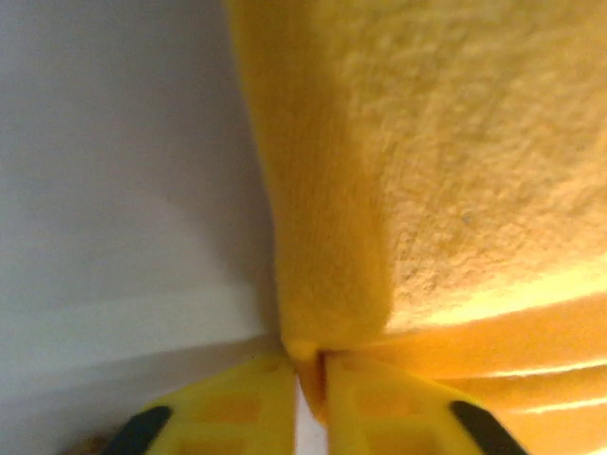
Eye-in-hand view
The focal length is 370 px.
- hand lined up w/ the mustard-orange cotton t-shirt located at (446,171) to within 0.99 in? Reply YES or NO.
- NO
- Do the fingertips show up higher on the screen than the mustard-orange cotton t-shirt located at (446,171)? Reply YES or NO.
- NO
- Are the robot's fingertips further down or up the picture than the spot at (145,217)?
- down
